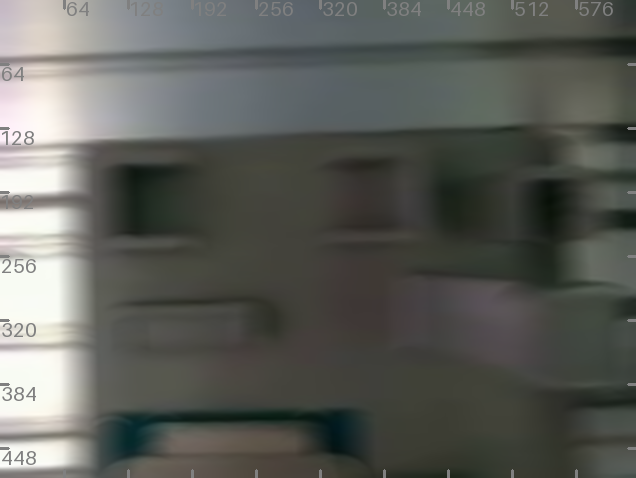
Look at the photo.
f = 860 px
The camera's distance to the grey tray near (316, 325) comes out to 37.8 cm.
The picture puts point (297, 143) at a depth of 37.7 cm.
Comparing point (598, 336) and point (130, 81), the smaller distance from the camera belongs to point (598, 336).
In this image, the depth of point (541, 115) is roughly 40.4 cm.
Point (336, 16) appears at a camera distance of 38.7 cm.
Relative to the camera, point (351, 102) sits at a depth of 38.7 cm.
